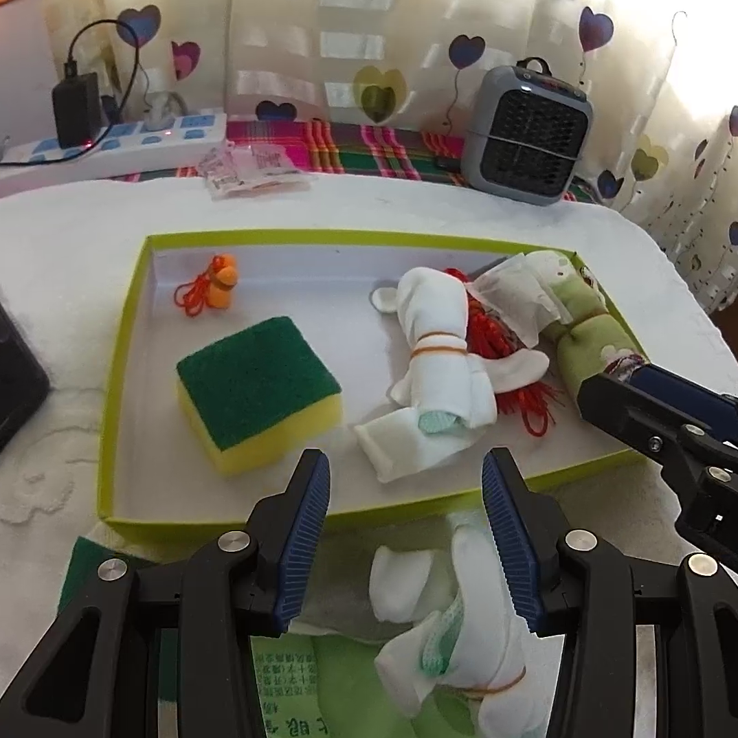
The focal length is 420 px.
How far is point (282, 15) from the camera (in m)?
0.306
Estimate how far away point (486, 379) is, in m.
0.197
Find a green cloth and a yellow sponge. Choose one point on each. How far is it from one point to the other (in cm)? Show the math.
Green cloth: at (299, 690), depth ≈ 11.2 cm
Yellow sponge: at (253, 393), depth ≈ 15.6 cm
Offset in the image plane ≈ 10.7 cm
Depth offset = 15.6 - 11.2 = 4.4 cm
Total distance = √(offset in the image plane² + depth offset²) = √(10.7² + 4.4²) = 11.6 cm
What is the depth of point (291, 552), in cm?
7.7
